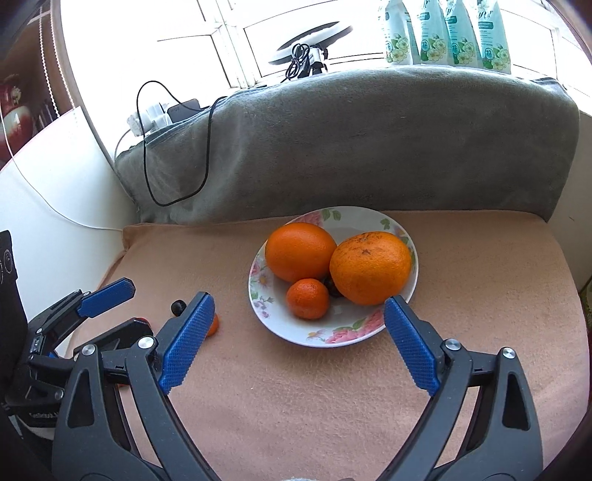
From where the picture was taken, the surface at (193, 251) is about 36.4 cm away.
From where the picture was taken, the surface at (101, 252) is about 38.5 cm away.
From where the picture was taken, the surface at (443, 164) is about 20.8 cm away.
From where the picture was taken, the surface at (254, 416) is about 15.4 cm away.
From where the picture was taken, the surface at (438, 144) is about 19.4 cm away.
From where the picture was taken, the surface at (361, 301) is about 17.7 cm away.
